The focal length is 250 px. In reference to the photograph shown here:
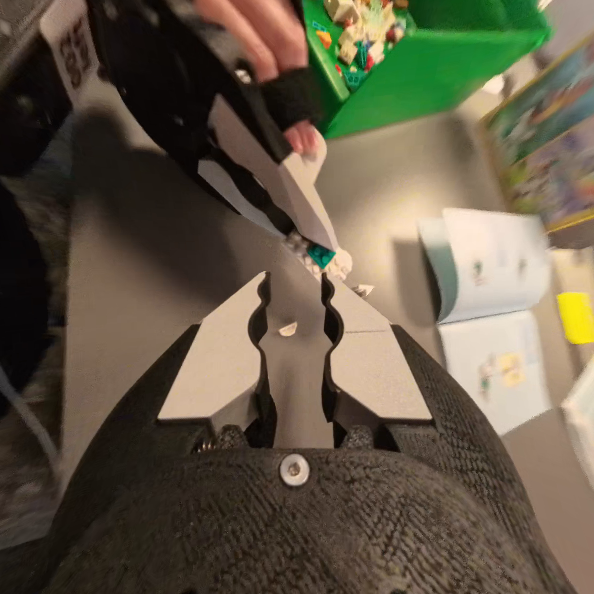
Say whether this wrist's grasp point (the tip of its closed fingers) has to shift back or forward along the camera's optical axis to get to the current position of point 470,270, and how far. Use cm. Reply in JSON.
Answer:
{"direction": "forward", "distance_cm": 9.3}

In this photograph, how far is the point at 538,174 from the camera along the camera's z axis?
32.9 cm

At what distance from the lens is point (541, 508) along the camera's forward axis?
278mm

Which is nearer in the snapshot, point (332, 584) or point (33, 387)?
point (332, 584)

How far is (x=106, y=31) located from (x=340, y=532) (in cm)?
20.5

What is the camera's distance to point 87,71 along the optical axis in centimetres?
12.6

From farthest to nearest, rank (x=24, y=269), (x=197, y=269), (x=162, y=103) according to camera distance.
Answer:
(x=24, y=269)
(x=197, y=269)
(x=162, y=103)

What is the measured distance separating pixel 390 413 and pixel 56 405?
0.329 metres

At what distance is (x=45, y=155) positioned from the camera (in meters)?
0.254

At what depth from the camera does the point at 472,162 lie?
1.163ft

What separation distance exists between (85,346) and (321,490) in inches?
6.18

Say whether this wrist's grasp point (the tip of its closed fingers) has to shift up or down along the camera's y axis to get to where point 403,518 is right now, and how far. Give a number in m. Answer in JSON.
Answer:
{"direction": "down", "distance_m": 0.052}

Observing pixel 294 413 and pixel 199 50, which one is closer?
pixel 199 50

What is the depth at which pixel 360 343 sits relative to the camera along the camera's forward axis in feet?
0.281

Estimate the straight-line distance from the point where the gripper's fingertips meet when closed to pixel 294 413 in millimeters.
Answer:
104

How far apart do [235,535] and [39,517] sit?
1.096 feet

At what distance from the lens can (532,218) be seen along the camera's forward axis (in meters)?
0.308

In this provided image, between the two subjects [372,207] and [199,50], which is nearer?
[199,50]

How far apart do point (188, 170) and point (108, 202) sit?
0.181 ft

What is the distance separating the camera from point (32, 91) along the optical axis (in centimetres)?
9.8

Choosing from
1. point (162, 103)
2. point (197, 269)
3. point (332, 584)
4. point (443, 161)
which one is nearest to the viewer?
point (332, 584)

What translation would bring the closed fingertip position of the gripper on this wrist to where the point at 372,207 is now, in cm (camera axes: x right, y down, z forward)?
(7.9, -8.0, 10.5)

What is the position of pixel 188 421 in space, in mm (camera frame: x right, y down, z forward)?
(-27, 32, 63)

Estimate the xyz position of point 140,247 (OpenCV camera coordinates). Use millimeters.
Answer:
(-103, -33, 164)

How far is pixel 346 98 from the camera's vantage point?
0.634 ft

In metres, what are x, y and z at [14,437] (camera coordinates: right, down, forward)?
(-0.255, 0.127, 0.225)
